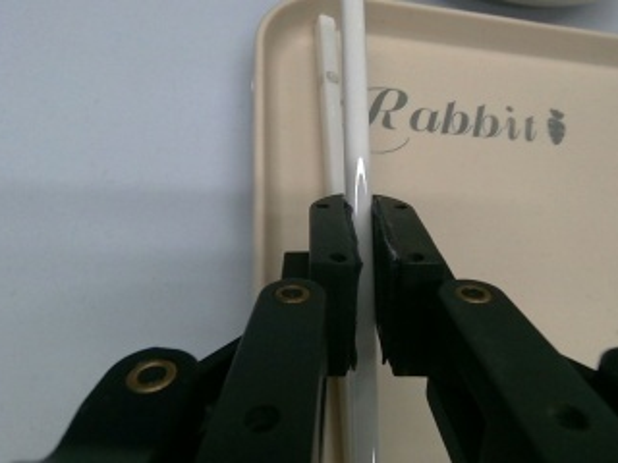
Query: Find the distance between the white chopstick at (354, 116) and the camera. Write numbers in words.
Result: Five inches.
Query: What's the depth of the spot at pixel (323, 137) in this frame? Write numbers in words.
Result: Six inches.
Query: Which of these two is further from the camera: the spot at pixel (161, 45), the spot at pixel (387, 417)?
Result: The spot at pixel (161, 45).
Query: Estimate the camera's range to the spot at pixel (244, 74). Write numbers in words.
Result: Six inches.
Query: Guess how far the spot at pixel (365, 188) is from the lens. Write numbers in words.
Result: Four inches.
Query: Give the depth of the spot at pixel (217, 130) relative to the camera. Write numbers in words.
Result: Six inches.
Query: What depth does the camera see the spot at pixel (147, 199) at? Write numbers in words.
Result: Five inches.
